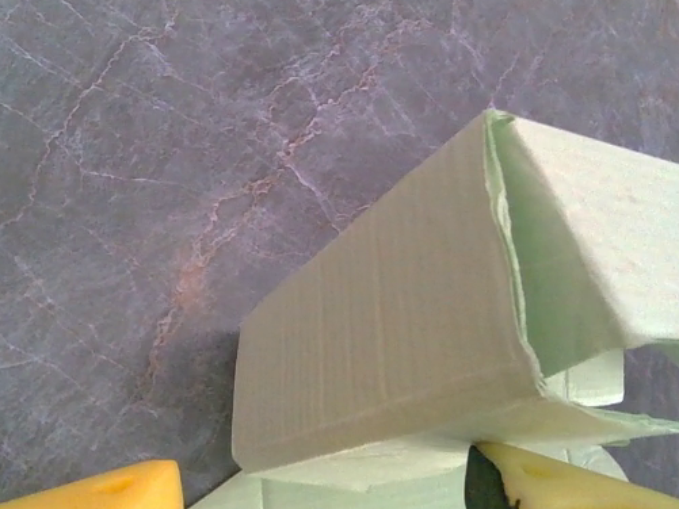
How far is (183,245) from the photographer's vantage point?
0.16 metres

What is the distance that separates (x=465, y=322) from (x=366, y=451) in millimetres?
38

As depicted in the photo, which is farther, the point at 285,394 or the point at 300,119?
the point at 300,119

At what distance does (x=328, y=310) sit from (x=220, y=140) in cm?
9.5

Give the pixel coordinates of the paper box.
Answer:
(391,340)

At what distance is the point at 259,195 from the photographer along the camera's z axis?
0.19m

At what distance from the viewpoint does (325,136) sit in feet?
0.70

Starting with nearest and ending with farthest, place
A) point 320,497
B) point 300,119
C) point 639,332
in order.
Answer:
point 639,332 → point 320,497 → point 300,119

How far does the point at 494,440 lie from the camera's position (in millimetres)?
92

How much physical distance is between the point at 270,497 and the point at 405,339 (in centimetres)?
9.0

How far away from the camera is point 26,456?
0.12 metres

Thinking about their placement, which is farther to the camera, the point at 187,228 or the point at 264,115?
the point at 264,115

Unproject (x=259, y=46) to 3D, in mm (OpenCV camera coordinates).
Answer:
(-31, -81, 208)

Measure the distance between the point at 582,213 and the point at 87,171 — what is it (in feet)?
0.45

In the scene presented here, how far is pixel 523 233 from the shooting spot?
77 millimetres

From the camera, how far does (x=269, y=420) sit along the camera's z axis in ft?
0.42

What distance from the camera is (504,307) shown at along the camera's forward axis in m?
0.07

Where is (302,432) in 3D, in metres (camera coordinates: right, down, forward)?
(-0.008, 0.038, 0.113)
